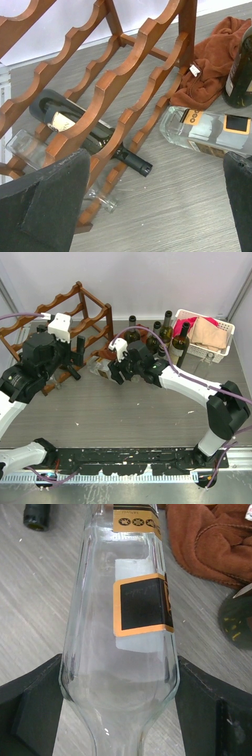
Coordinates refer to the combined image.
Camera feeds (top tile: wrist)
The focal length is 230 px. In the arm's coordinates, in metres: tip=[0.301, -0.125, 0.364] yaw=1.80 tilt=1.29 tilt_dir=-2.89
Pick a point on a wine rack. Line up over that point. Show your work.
Wine rack: pixel (111, 89)
Spot straight below the gripper: (171, 203)
Offset right in the picture ≈ -0.068 m
Offset up in the picture ≈ 0.118 m
Picture right, in the arm's axes = (cos(yaw), sin(yaw)) = (cos(1.80), sin(1.80)) = (-0.227, 0.974)
Picture up, in the arm's axes = (-sin(yaw), cos(yaw)) = (-0.974, -0.227)
Move = offset right × picture right + offset up × picture up = -0.068 × (-0.227, 0.974) + 0.118 × (-0.974, -0.227) = (-0.099, -0.093) m
Goal = tip + move = (0.301, -0.125) + (-0.099, -0.093) = (0.202, -0.218) m
Distance to move = √((-0.099)² + (-0.093)²) = 0.136 m
Lined up already (within 0.02 m)? 0.136 ≥ 0.02, so no
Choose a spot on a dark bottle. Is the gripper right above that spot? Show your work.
Dark bottle: pixel (63, 122)
Spot straight below the gripper: (171, 203)
Offset right in the picture ≈ -0.218 m
Offset up in the picture ≈ 0.153 m
Picture right, in the arm's axes = (cos(yaw), sin(yaw)) = (cos(1.80), sin(1.80)) = (-0.227, 0.974)
Picture up, in the arm's axes = (-sin(yaw), cos(yaw)) = (-0.974, -0.227)
Move = offset right × picture right + offset up × picture up = -0.218 × (-0.227, 0.974) + 0.153 × (-0.974, -0.227) = (-0.100, -0.247) m
Goal = tip + move = (0.301, -0.125) + (-0.100, -0.247) = (0.201, -0.372) m
Distance to move = √((-0.100)² + (-0.247)²) = 0.266 m
Lined up (within 0.02 m)? 0.266 ≥ 0.02, so no
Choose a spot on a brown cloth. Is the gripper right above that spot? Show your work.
Brown cloth: pixel (210, 58)
Spot straight below the gripper: (171, 203)
Offset right in the picture ≈ 0.100 m
Offset up in the picture ≈ 0.319 m
Picture right, in the arm's axes = (cos(yaw), sin(yaw)) = (cos(1.80), sin(1.80)) = (-0.227, 0.974)
Picture up, in the arm's axes = (-sin(yaw), cos(yaw)) = (-0.974, -0.227)
Move = offset right × picture right + offset up × picture up = 0.100 × (-0.227, 0.974) + 0.319 × (-0.974, -0.227) = (-0.333, 0.025) m
Goal = tip + move = (0.301, -0.125) + (-0.333, 0.025) = (-0.032, -0.100) m
Distance to move = √((-0.333)² + 0.025²) = 0.334 m
Lined up (within 0.02 m)? 0.334 ≥ 0.02, so no
